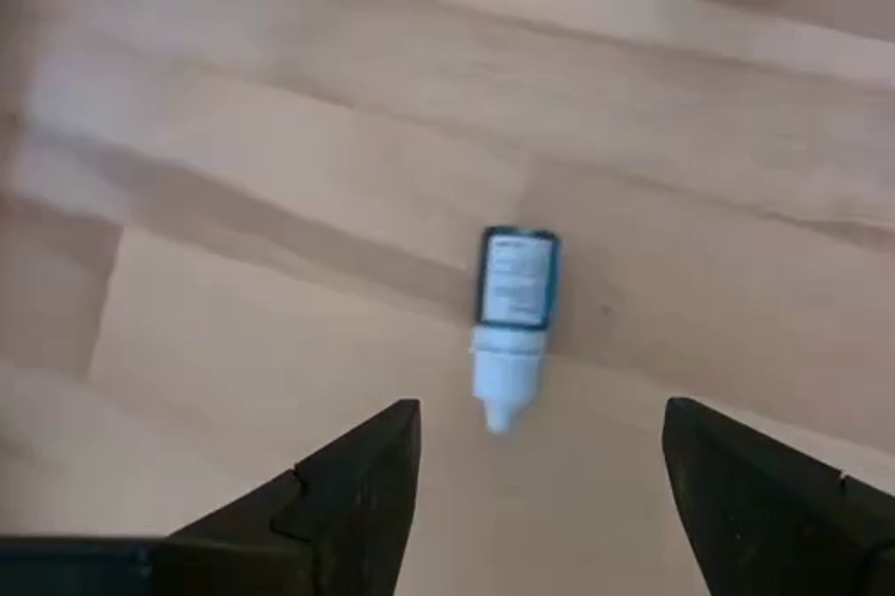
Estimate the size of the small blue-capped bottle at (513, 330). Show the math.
Real size ≈ 4.9 cm
Edges: (505, 431), (522, 229)
Apparent size = √((522 − 505)² + (431 − 229)²) = 203 px
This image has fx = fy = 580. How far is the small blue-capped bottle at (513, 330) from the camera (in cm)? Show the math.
Depth = focal length × real size / apparent size = 580 × 4.9 / 203 = 14.0 cm
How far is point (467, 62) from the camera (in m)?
0.146
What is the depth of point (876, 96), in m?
0.137
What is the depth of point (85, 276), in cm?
16.1
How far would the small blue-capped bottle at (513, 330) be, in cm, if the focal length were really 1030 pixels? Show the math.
Depth = focal length × real size / apparent size = 1030 × 4.9 / 203 = 24.9 cm
